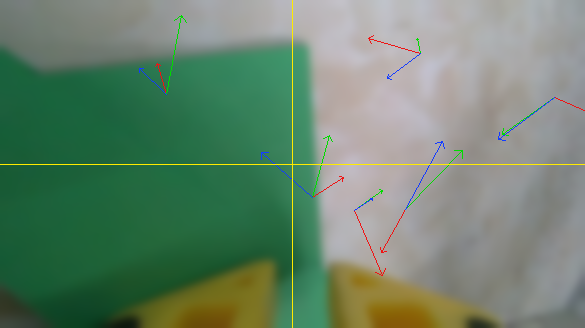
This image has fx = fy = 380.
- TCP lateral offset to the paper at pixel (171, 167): left by 2.4 centimeters
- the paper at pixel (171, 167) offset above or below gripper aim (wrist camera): up by 3.7 centimeters
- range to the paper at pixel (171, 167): 7.0 centimeters
